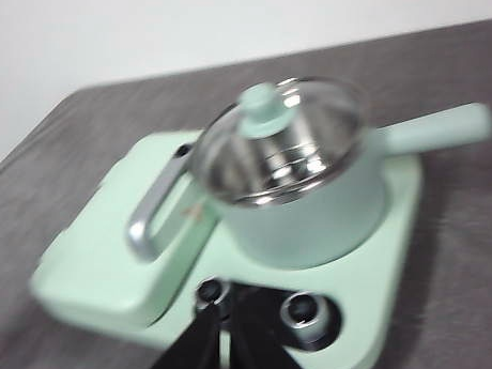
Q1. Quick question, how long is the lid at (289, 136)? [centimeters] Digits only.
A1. 14.8

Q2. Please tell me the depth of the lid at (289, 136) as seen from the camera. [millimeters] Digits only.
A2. 392

